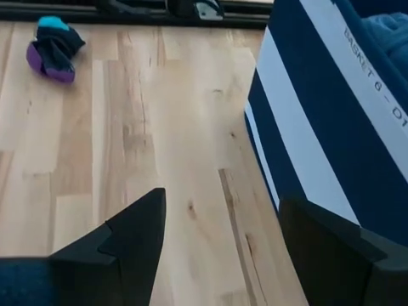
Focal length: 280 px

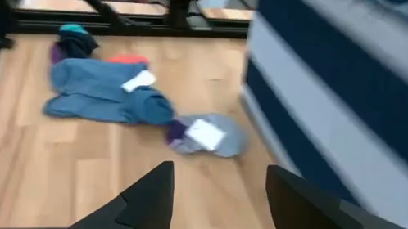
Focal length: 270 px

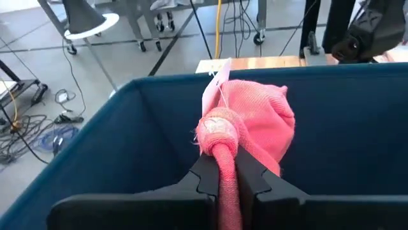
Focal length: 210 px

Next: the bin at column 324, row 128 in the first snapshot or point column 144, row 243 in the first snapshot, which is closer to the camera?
Point column 144, row 243 in the first snapshot.
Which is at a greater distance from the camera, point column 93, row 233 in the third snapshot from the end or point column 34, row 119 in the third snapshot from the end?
Point column 34, row 119 in the third snapshot from the end.
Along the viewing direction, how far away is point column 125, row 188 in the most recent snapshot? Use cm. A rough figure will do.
21 cm.
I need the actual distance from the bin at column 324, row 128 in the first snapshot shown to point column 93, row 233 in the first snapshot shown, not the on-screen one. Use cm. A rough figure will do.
24 cm.
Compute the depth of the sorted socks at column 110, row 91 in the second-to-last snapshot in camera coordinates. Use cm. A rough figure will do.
44 cm.
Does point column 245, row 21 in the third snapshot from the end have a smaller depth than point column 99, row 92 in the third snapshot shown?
Yes.
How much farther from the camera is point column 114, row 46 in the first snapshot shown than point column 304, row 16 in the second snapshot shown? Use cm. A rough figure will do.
19 cm.
